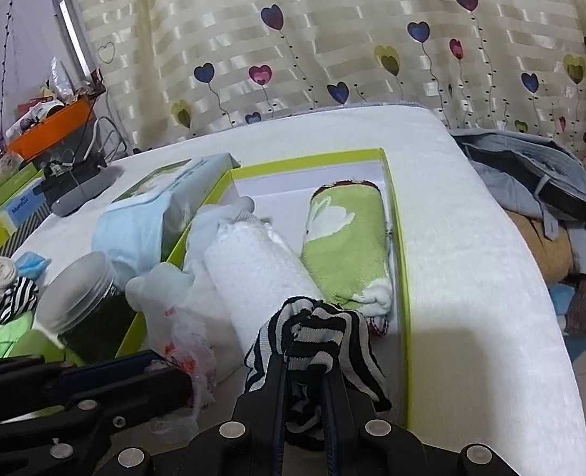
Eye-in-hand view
The striped sock seen at (318, 340) is at a depth of eleven centimetres.
From where the picture was taken, the spot at pixel (410, 198) is about twenty-six centimetres away.
Taking depth into account, the spot at pixel (89, 175) and the striped sock seen at (318, 340) are fifty-nine centimetres apart.
The camera sees the spot at pixel (51, 114) at a depth of sixty-eight centimetres.
The depth of the spot at pixel (542, 224) is forty-four centimetres.
The range from the camera to the spot at pixel (89, 175) is fifty-three centimetres.
In this photo, of the spot at pixel (51, 97) and the spot at pixel (144, 338), the more distant one is the spot at pixel (51, 97).
From the look of it, the spot at pixel (513, 445) is ten centimetres from the camera.
